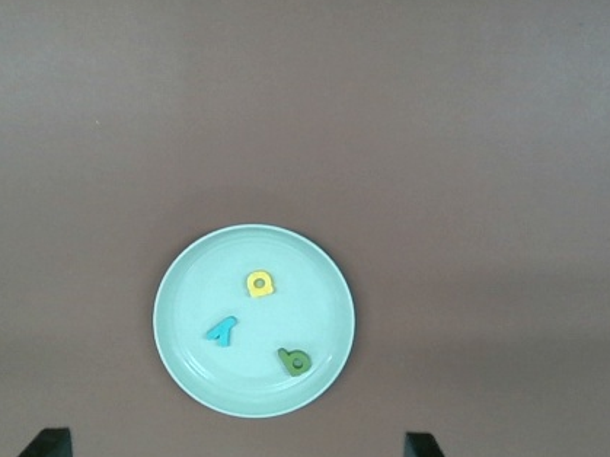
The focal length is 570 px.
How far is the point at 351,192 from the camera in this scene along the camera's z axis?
0.561 meters

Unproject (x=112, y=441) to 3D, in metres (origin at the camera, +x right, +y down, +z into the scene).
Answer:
(-0.207, 0.230, 0.592)

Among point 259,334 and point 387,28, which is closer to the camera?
point 387,28

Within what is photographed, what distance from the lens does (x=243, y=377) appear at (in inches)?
22.84

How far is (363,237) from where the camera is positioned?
56.8 cm

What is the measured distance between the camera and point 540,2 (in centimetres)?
54.2

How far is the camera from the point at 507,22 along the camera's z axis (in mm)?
543

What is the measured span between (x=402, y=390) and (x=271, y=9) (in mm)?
405

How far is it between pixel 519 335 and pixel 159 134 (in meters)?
0.418

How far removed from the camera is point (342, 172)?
0.558 m

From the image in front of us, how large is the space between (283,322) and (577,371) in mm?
313

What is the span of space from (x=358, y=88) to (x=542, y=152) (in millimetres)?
191

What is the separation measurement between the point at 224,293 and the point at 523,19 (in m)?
0.390

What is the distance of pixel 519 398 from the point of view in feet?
1.962

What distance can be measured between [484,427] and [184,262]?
1.182 ft

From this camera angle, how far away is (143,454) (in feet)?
1.952

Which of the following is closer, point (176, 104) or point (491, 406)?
point (176, 104)

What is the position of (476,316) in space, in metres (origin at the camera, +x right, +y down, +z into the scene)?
(0.176, 0.091, 0.584)

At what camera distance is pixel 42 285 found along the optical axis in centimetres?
56.4

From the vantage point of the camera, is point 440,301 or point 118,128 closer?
point 118,128

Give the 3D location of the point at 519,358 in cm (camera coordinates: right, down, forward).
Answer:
(22.2, 13.6, 59.2)
